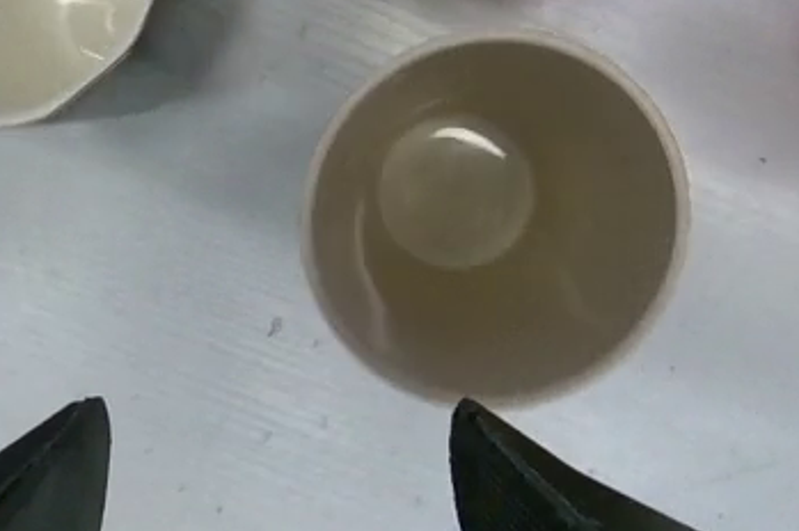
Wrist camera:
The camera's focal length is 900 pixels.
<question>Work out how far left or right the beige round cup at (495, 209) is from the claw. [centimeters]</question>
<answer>right by 6.8 centimeters</answer>
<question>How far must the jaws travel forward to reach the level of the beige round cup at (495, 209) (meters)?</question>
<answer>0.115 meters</answer>
